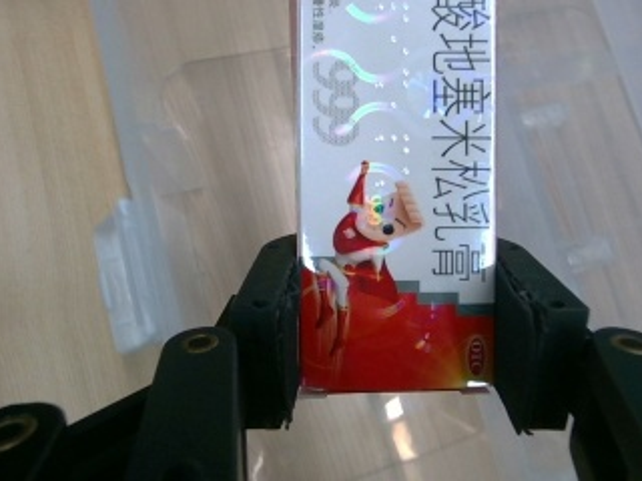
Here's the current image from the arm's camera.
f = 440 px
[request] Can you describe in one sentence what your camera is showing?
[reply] My black gripper is holding a shiny white and red box with Chinese text and a cartoon figure on it, above a clear plastic container on a wood-grain surface.
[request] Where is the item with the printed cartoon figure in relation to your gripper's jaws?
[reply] Between the two jaws
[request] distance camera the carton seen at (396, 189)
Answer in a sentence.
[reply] The carton seen at (396, 189) appears at a camera distance of 8.8 centimeters.
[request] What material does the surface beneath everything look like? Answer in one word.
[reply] Wood
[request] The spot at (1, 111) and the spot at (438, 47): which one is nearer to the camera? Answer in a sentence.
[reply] From the camera's viewpoint, the closer of the spot at (1, 111) and the spot at (438, 47) is the spot at (438, 47).
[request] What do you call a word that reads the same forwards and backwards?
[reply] A palindrome
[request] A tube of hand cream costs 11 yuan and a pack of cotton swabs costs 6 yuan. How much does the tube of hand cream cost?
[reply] 11 yuan
